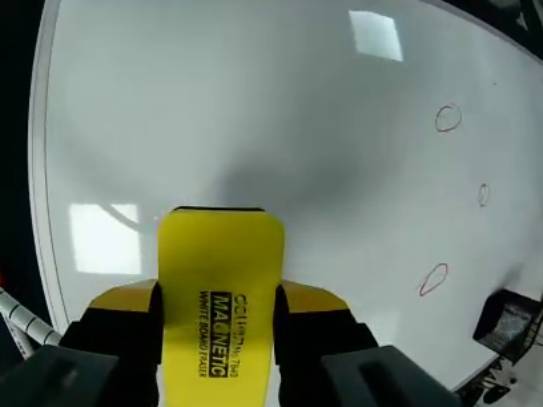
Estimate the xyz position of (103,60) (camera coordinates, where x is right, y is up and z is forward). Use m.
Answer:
(-0.123, 0.105, 0.161)

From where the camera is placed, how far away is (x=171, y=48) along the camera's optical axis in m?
0.173

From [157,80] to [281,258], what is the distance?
0.153m

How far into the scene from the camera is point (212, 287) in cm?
10.1

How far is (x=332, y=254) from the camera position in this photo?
0.222m

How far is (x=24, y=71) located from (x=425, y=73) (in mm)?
373

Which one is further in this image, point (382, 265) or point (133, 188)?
point (382, 265)

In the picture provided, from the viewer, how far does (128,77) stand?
16.8 centimetres

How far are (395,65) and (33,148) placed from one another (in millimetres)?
321

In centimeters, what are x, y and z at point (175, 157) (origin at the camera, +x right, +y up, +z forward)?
(-6.6, 3.1, 18.4)

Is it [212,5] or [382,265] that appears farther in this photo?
[382,265]

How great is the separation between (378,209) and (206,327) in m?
0.177

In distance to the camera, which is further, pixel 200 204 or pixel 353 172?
pixel 353 172

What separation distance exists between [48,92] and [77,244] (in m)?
0.122

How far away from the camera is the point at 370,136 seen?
0.721ft

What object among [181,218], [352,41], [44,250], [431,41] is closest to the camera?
[181,218]

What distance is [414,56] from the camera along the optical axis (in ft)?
0.745

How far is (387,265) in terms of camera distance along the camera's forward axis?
239 millimetres

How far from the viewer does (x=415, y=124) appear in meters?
0.232

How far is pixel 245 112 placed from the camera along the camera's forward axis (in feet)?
0.631

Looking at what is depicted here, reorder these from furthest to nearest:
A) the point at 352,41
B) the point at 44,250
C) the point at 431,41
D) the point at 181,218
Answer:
the point at 431,41 > the point at 352,41 > the point at 44,250 > the point at 181,218

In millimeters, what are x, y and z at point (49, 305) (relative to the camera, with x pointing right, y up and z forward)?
(-178, -96, 171)

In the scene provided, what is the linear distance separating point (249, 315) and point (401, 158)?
194 millimetres
